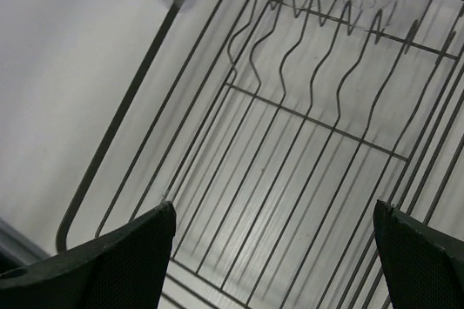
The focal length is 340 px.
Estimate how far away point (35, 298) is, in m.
0.063
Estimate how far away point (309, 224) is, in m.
0.340
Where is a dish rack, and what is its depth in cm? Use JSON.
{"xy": [319, 109], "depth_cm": 36.1}
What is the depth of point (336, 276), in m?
0.326
